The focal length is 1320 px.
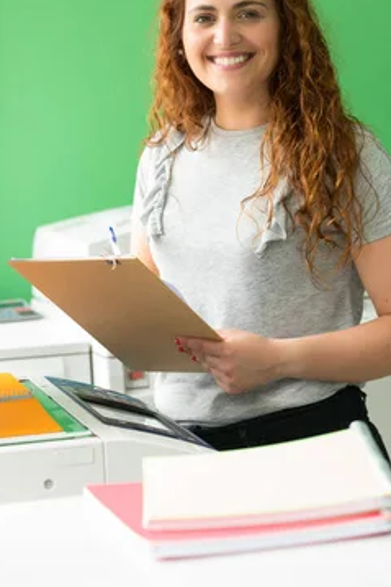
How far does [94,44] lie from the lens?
3.66 metres

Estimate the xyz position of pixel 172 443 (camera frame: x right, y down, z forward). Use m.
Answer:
(-0.03, 0.20, 1.81)

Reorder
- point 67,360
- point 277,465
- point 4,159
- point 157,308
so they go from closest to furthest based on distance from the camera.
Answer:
point 277,465
point 157,308
point 67,360
point 4,159

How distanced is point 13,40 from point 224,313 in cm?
187

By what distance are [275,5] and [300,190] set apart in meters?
0.32

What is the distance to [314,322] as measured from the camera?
1.98 meters

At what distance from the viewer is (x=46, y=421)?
1.83 metres

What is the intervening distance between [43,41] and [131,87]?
0.92ft

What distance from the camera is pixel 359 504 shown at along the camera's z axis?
1.21 meters

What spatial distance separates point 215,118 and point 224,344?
0.44 m

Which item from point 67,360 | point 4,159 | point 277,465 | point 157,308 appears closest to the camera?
point 277,465

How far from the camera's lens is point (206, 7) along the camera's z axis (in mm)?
2025

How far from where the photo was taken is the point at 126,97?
370cm

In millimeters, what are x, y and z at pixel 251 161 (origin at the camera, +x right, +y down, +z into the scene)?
(85, -202, 2008)

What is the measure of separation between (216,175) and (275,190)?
0.12 meters

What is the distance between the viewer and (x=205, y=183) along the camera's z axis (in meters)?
2.03

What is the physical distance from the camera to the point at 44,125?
3.65 metres

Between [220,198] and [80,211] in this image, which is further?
[80,211]

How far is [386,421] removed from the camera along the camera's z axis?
3282mm

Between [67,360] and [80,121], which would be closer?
[67,360]

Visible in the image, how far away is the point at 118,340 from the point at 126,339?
3 centimetres

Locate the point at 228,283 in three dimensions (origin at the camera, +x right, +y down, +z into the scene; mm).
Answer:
(49, -15, 1960)
